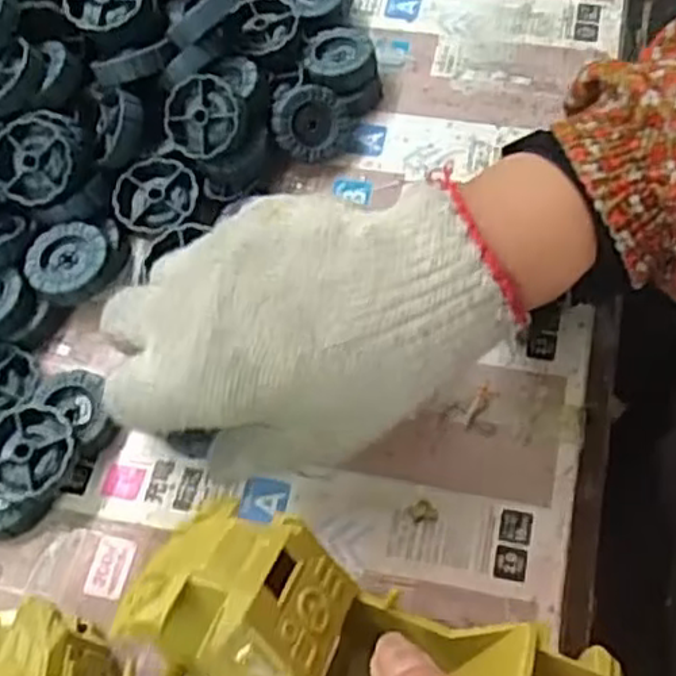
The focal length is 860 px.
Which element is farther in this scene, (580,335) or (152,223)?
(152,223)

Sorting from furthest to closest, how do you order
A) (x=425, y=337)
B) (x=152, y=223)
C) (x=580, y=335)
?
(x=152, y=223)
(x=580, y=335)
(x=425, y=337)

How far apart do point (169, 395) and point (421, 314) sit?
0.096 m

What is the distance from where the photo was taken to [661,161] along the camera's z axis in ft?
0.951

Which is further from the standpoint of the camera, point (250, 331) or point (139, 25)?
point (139, 25)

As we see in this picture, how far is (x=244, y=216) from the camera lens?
0.338 m

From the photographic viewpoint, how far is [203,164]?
0.424 m

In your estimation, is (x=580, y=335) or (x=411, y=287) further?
(x=580, y=335)

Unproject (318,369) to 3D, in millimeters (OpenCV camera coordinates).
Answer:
(-6, 10, 301)

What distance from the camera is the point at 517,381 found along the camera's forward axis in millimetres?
382

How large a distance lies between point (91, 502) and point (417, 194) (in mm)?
197

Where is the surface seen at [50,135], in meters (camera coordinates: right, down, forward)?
(-0.134, -0.096, 0.412)

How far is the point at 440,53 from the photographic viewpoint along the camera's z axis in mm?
459

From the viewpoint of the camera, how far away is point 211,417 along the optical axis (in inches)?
12.57

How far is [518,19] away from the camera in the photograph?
46.0 centimetres

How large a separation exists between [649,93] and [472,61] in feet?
0.617

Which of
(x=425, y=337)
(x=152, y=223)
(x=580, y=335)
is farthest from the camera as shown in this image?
(x=152, y=223)

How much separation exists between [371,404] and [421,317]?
0.037m

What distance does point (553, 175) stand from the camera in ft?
0.990

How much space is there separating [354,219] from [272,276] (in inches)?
1.50

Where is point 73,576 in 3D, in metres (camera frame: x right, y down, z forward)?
(-0.107, 0.096, 0.380)

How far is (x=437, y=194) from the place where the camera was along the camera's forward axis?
0.308 m

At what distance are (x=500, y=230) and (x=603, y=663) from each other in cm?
14.7
